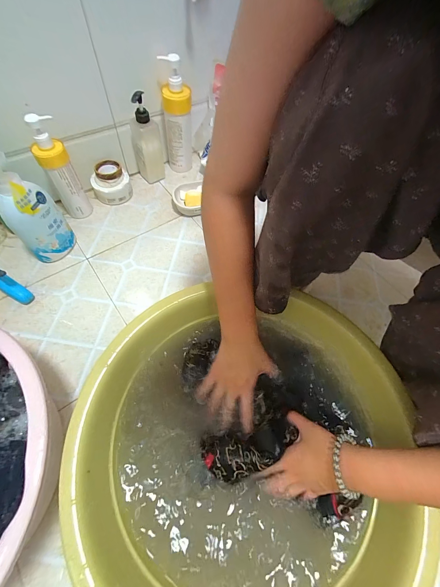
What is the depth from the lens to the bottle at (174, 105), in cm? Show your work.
Edges: (172, 52), (183, 173)
Actual span parallel to the image plane: about 34.8 cm
Span in pixels = sqrt((183 - 172)^2 + (173 - 52)^2) = 121 px
Focal length: about 250 px
Distance from the camera = focal length * actual span / span in pixels = 250 * 34.8 / 121 = 71.9 cm
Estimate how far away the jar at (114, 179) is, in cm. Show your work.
Edges: (111, 159), (111, 205)
Actual span parallel to the image plane: about 13.2 cm
Span in pixels = 205 - 159 = 46 px
Distance from the camera = focal length * actual span / span in pixels = 250 * 13.2 / 46 = 71.7 cm
